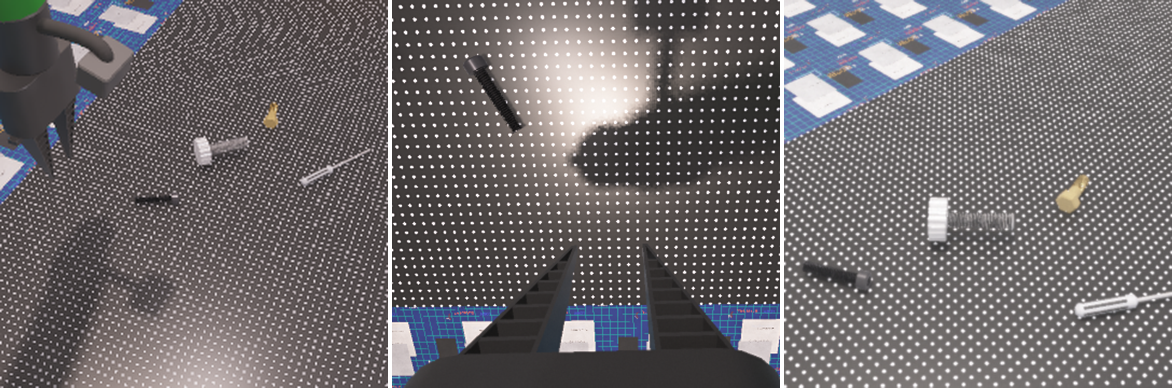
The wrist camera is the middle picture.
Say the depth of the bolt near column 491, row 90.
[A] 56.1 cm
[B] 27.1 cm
[B] 27.1 cm
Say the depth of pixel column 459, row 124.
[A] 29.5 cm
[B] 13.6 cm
[A] 29.5 cm
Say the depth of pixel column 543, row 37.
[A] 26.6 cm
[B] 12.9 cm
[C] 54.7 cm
[A] 26.6 cm
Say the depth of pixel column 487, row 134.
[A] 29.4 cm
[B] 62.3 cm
[A] 29.4 cm
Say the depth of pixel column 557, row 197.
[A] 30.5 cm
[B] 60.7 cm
[A] 30.5 cm
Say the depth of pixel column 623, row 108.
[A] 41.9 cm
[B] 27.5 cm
[B] 27.5 cm
